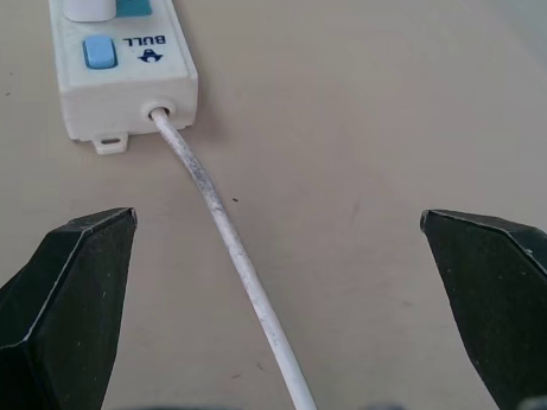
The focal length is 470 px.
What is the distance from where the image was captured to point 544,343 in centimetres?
6.9

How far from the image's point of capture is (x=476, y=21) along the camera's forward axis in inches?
13.03

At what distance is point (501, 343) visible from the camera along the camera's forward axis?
0.262 feet

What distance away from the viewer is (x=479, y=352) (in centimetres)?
8.7

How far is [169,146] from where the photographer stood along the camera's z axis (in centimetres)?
22.0

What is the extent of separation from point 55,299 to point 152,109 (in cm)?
15.0

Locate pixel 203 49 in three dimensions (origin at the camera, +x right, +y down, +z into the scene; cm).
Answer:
(-3.9, -8.8, 25.6)

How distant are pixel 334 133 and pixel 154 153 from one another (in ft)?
0.299

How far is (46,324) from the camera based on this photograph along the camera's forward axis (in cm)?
6.0

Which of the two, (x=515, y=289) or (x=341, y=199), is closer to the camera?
(x=515, y=289)

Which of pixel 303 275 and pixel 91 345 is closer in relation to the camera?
pixel 91 345

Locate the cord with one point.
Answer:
(239, 262)

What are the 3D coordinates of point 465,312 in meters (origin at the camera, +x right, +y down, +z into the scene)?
(0.036, 0.020, 0.092)

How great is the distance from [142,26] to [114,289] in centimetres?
15.4

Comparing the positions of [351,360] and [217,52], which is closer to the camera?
[351,360]

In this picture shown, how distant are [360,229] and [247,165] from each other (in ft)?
0.191

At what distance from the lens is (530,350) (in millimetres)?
72

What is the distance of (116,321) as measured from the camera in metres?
0.094
